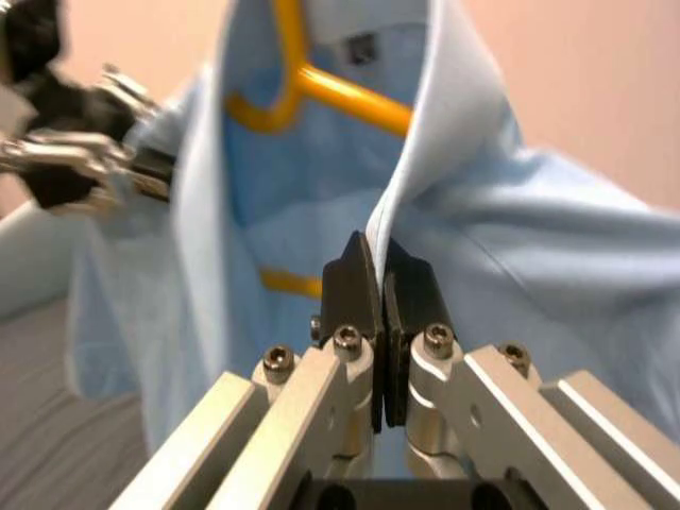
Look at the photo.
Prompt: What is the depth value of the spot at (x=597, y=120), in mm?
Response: around 515 mm

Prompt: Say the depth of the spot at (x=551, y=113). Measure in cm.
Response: around 54.3 cm

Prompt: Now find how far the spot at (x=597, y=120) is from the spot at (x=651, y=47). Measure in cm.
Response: around 8.5 cm

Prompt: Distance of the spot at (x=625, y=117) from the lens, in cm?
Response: around 49.9 cm

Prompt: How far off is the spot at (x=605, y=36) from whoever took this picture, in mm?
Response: around 487 mm

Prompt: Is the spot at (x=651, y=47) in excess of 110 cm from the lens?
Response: no

